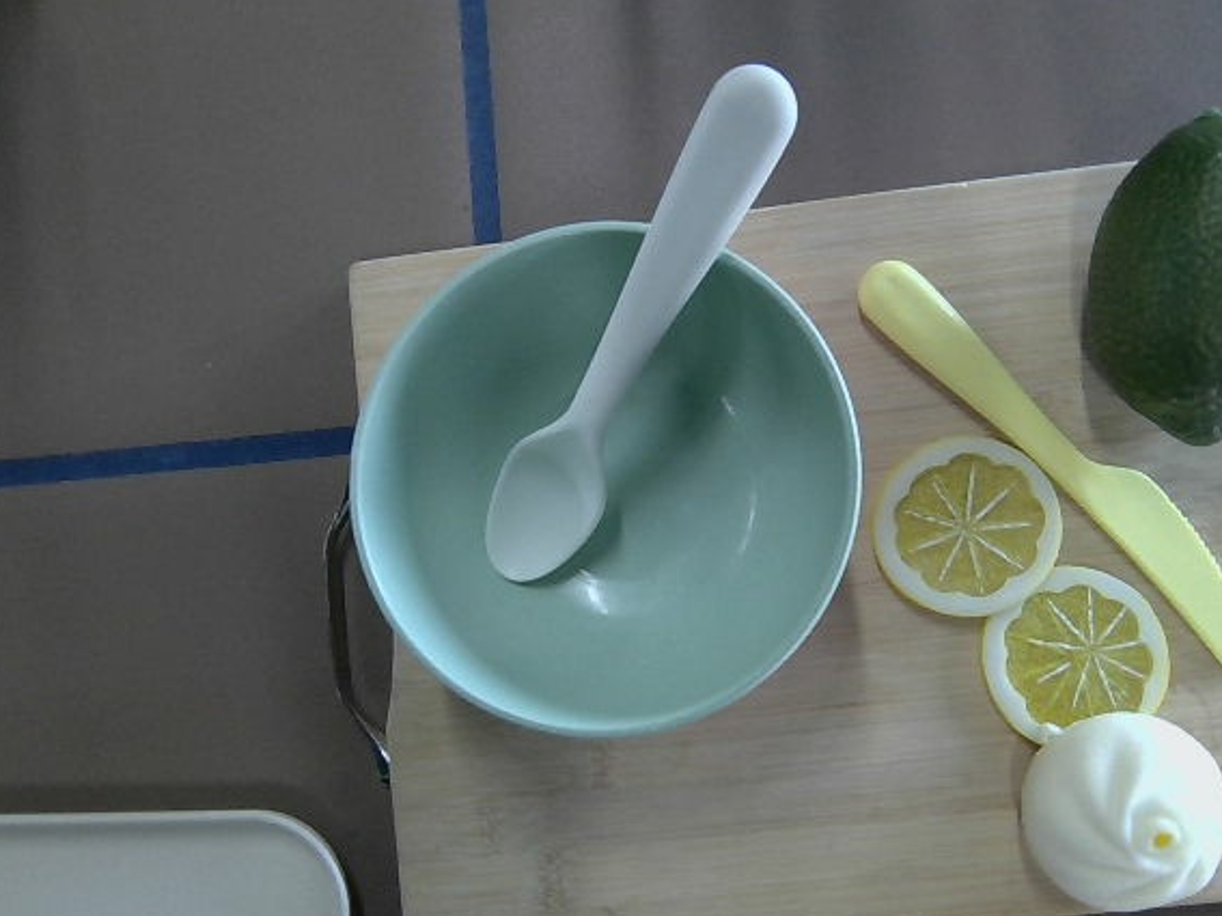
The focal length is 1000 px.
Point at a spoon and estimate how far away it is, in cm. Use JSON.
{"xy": [598, 473], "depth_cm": 28.9}
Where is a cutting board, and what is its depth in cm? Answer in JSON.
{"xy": [815, 817], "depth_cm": 32.3}
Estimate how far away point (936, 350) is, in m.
0.33
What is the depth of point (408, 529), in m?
0.28
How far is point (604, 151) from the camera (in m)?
0.35
